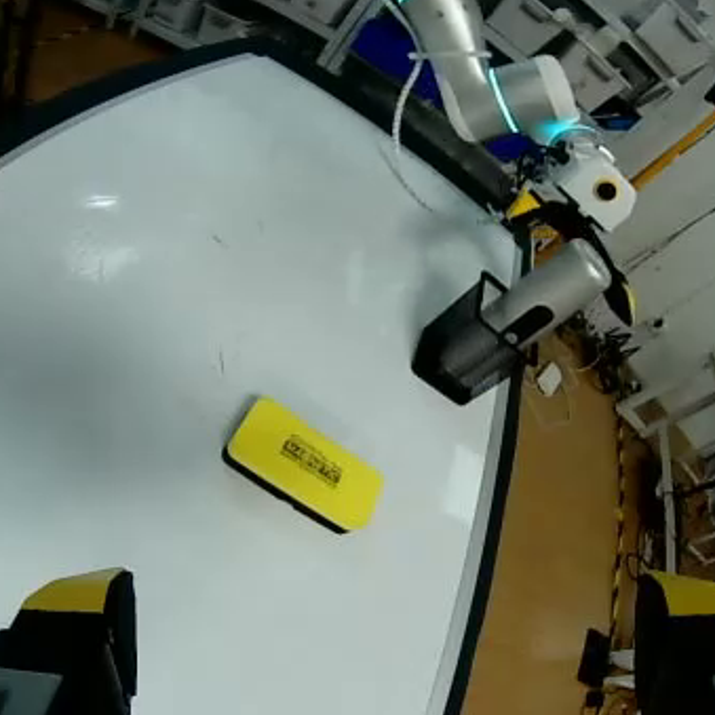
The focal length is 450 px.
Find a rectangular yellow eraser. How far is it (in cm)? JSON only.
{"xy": [302, 467], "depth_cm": 29.1}
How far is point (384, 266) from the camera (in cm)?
48.4
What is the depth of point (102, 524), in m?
0.221
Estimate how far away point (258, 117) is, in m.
0.489
